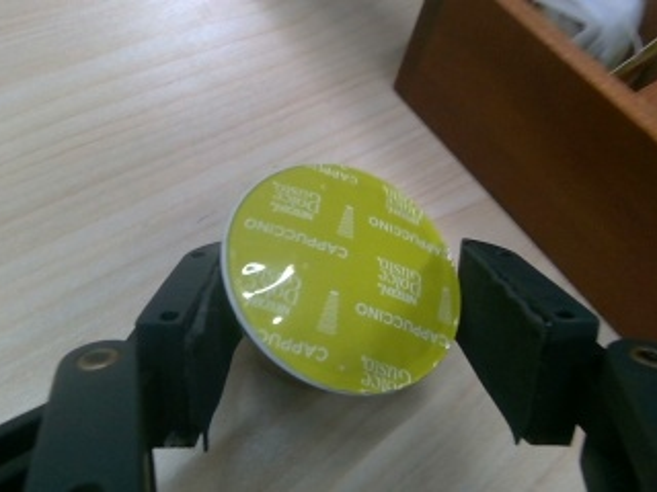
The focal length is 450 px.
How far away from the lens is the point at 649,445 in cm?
5.2

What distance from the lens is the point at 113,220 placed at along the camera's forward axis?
12.7 cm

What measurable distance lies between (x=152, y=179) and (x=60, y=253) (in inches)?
1.34

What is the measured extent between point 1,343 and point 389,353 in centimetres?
9.8

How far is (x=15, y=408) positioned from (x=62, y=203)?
2.26 inches

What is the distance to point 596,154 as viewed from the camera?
11.6 centimetres

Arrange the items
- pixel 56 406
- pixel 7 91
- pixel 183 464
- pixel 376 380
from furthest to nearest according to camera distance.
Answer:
pixel 7 91
pixel 183 464
pixel 376 380
pixel 56 406

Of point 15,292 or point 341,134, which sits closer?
point 15,292

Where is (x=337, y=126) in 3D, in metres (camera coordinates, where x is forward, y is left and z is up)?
(0.156, -0.003, 0.042)

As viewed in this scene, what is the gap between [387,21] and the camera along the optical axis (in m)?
0.184

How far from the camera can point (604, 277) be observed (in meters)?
0.132

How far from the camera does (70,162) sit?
13.3 centimetres

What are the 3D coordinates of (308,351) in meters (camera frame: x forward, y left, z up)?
(0.077, 0.003, -0.018)

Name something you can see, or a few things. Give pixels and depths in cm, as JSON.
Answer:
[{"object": "round coffee capsule", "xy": [341, 275], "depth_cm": 8.5}]

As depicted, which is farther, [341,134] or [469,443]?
[341,134]

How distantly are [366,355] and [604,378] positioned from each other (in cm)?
3.6

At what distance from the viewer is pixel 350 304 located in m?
0.083

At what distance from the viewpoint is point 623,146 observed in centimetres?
11.0
